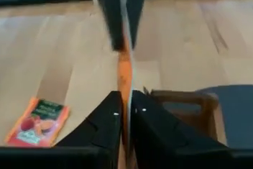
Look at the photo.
[INFO] tool-frame planar gripper move to the orange sachet at (37, 124): 104 mm left, 134 mm down
[INFO] axial distance tip to the orange sachet at (37, 124): 174 mm
